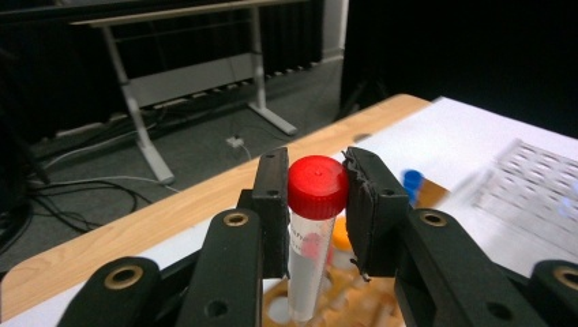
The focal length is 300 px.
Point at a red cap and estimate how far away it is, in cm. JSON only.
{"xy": [318, 185], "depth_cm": 9.3}
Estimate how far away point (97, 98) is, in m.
1.783
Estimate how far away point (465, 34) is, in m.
1.075
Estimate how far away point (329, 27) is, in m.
2.594
